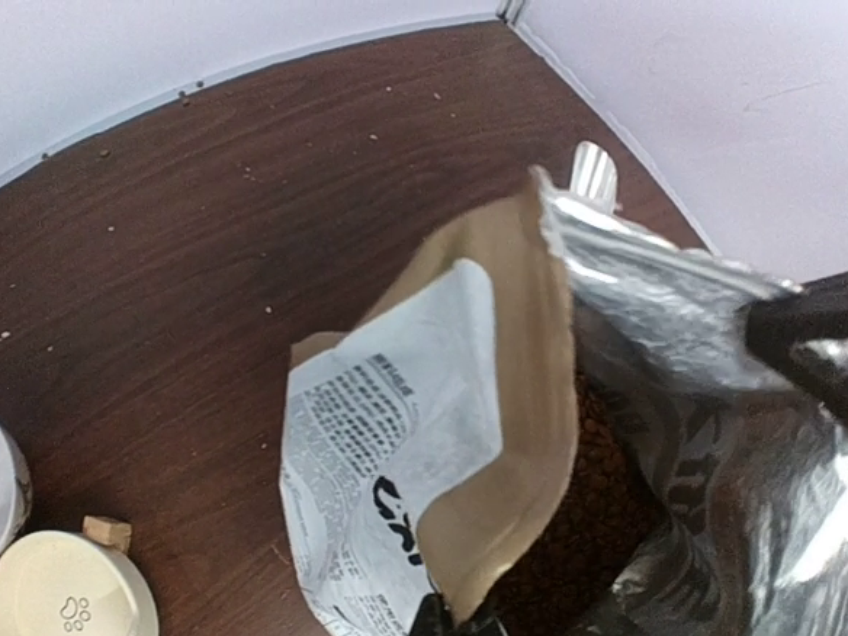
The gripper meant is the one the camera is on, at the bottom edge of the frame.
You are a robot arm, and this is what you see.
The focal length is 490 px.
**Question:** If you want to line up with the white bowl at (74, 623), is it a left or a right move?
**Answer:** Left.

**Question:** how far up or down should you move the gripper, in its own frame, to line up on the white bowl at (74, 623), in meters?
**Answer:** 0.181 meters down.

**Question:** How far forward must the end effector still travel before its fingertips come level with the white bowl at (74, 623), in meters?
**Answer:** Roughly 0.078 meters.

